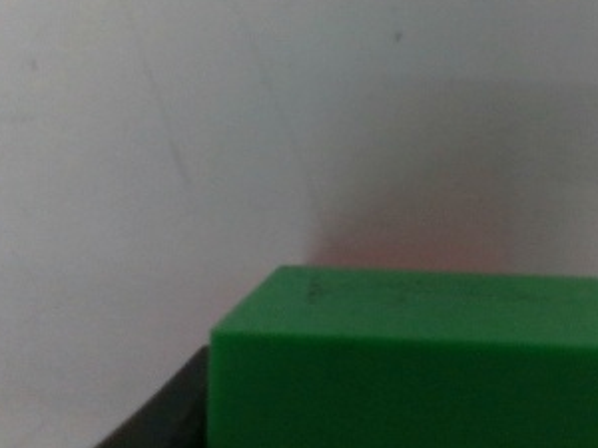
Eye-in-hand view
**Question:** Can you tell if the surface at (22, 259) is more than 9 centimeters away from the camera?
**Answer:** Yep.

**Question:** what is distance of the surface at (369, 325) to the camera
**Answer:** Depth: 10.4 centimeters.

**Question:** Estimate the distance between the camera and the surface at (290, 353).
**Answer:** The depth is 9.5 centimeters.

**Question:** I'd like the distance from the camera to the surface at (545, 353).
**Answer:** It's 9.2 centimeters away.

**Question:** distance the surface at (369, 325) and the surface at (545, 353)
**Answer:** The distance is about 2.1 centimeters.

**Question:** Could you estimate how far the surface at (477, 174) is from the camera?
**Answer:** The surface at (477, 174) sits about 19.5 centimeters away.

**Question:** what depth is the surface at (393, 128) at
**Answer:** Approximately 19.5 centimeters.

